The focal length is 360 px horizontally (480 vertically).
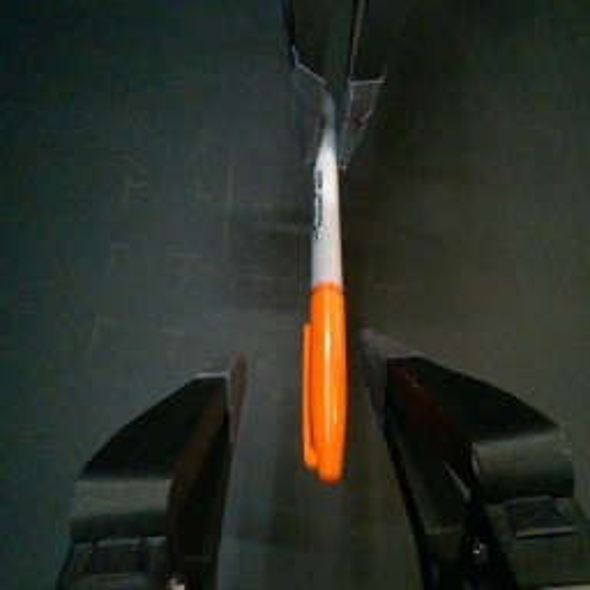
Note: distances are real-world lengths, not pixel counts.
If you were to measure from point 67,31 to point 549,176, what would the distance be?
0.426m

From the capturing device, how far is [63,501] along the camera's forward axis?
20.5cm

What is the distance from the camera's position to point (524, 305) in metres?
0.261

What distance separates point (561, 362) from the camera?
24.9cm

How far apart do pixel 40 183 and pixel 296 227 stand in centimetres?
19.4

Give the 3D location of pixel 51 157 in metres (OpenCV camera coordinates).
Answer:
(-0.187, -0.082, 0.275)

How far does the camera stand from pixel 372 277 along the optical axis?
26.1 centimetres

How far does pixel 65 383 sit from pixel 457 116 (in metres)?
0.341

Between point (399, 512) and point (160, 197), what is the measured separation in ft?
0.758

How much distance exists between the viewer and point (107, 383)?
0.742ft

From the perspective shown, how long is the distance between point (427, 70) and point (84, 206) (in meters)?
0.303

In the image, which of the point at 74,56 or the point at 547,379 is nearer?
the point at 547,379

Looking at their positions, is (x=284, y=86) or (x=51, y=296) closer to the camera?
(x=51, y=296)

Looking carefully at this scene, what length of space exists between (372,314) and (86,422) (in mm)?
191

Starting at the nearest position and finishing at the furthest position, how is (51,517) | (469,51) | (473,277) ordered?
(51,517)
(473,277)
(469,51)

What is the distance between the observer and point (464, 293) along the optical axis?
26.1cm

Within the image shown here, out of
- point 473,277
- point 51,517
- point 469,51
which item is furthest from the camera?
point 469,51

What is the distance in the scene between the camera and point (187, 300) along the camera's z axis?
245 mm

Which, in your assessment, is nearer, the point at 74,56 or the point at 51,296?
the point at 51,296

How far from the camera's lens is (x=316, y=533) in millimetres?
210

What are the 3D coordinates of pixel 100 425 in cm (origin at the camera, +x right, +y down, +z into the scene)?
(-11.9, 5.8, 21.9)

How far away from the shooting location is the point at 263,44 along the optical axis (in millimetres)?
316

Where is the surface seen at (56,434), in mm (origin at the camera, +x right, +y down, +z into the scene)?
(-144, 61, 216)
